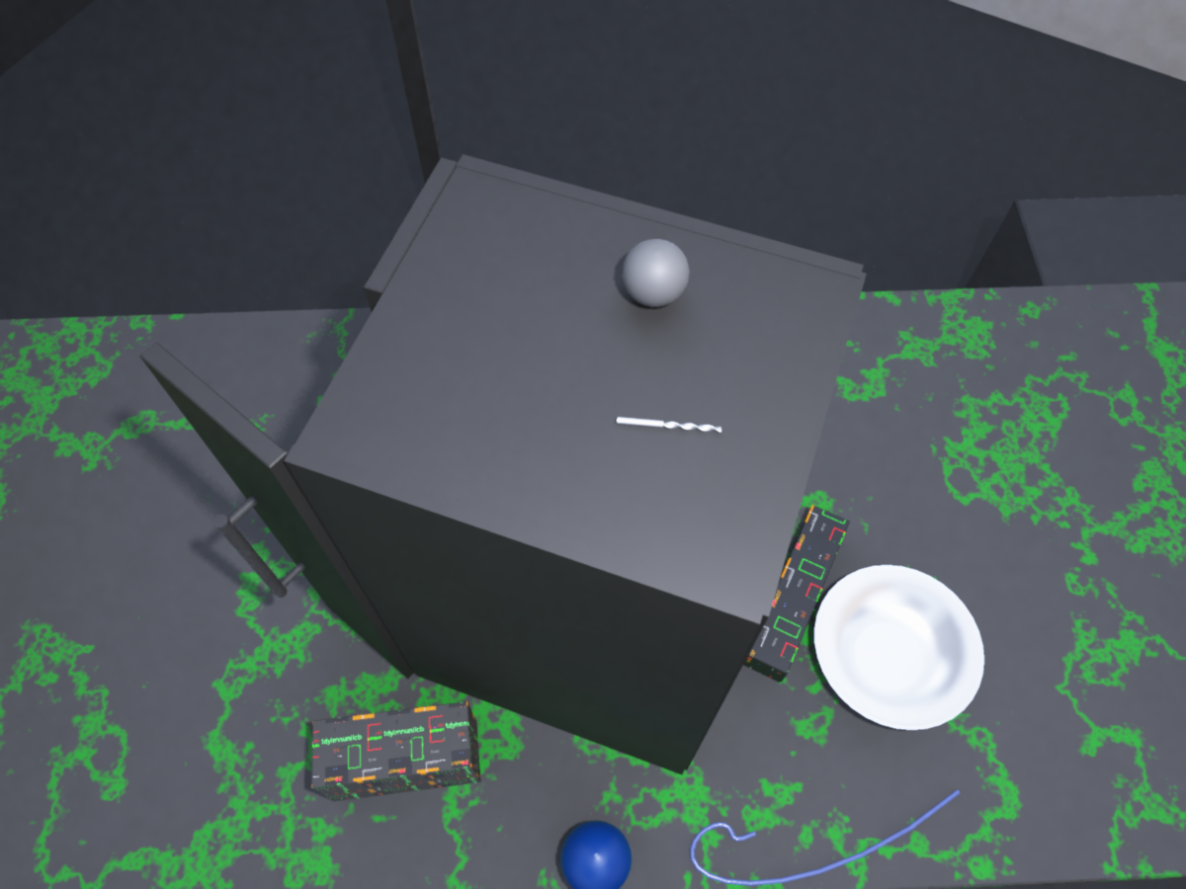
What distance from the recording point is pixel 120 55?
2815 millimetres

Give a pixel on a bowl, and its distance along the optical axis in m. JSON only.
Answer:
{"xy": [898, 647], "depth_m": 1.015}

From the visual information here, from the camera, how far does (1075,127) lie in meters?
2.689

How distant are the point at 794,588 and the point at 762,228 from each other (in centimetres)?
168.1

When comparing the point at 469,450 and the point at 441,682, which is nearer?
the point at 469,450

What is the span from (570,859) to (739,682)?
0.256 m

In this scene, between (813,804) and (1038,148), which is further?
(1038,148)

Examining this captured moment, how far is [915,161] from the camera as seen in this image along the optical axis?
2.625 meters

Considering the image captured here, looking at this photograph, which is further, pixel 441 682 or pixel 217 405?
pixel 441 682

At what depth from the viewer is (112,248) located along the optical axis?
2469mm

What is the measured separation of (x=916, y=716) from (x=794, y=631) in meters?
0.147

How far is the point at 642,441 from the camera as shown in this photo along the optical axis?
22.60 inches

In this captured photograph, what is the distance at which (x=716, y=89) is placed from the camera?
2.757 m

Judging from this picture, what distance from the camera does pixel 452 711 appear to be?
89.8 cm

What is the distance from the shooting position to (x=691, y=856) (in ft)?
3.007

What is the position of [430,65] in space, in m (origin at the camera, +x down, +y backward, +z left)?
(-1.118, -2.800, 0.480)

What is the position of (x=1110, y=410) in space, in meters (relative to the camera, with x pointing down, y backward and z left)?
(-0.042, -1.160, -0.633)

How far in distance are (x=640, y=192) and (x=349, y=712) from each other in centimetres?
189.2
